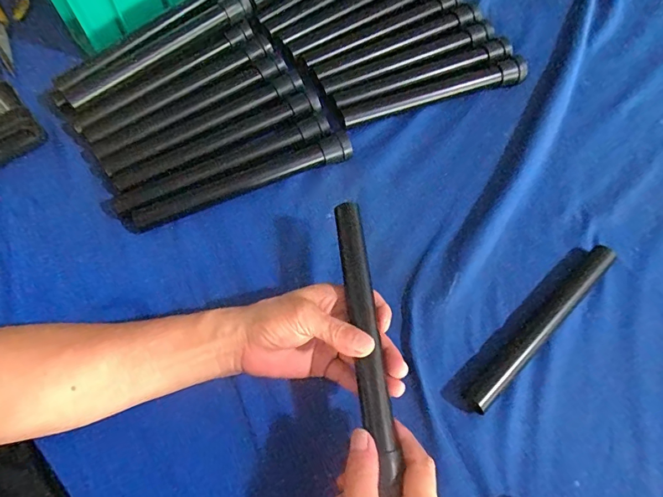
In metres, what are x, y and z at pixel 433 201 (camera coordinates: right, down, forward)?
(0.116, -0.053, 0.485)

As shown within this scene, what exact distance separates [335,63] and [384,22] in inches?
3.90

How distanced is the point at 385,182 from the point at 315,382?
0.235m

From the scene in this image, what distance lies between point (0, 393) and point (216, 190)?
10.09 inches

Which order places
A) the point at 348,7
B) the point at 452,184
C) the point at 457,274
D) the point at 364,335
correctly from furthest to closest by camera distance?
the point at 348,7
the point at 452,184
the point at 457,274
the point at 364,335

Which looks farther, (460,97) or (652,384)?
(460,97)

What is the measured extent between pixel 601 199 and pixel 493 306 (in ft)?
0.635

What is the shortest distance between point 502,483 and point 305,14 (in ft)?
1.941

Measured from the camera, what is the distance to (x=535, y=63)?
1.841ft

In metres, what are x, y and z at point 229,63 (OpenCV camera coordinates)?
(-0.126, -0.230, 0.532)

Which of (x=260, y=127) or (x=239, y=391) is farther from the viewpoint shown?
(x=260, y=127)

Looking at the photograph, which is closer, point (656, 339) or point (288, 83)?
point (656, 339)

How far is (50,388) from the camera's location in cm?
33.1

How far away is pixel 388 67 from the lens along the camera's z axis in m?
0.543

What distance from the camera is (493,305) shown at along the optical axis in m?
0.433

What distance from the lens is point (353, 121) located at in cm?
51.4

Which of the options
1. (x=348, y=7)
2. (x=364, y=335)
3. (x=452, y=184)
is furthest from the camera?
(x=348, y=7)

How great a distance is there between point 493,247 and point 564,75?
0.273 metres

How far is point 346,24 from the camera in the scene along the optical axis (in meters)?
0.573

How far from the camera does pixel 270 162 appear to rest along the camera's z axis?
0.479 m

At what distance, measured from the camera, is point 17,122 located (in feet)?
1.588

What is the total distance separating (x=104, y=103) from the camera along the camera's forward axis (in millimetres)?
495

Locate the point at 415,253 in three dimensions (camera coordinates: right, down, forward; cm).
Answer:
(8.9, 0.5, 45.3)
